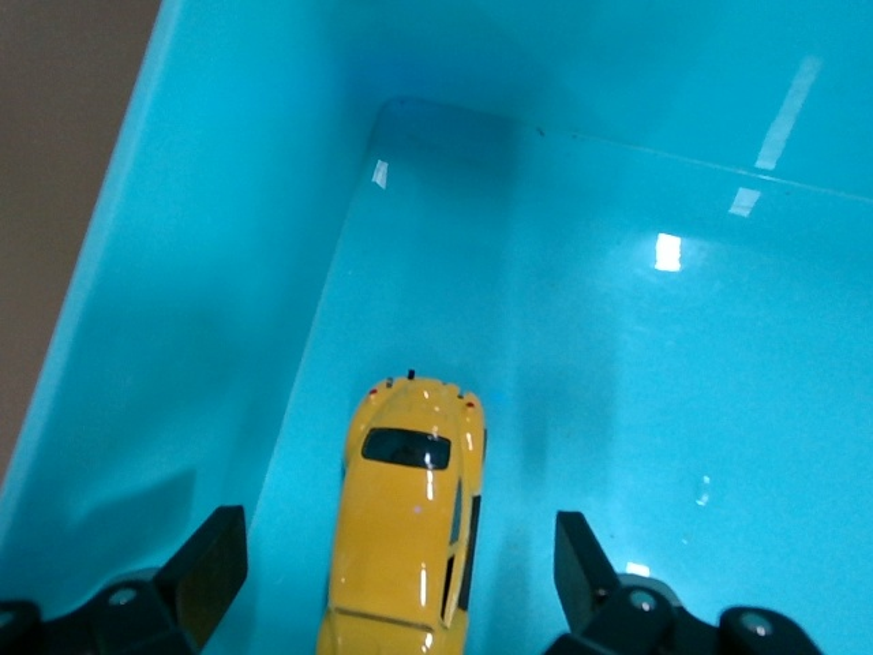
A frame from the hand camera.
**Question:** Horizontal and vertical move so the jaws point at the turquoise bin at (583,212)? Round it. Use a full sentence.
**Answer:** To line the gripper up with the turquoise bin, it should move 6cm right and 10cm up.

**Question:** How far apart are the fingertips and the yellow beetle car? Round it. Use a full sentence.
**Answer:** Measured from the fingertips, the yellow beetle car is 1cm away.

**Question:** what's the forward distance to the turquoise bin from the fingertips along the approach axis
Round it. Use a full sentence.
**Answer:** The approach-axis offset between the TCP and the turquoise bin is 4cm.

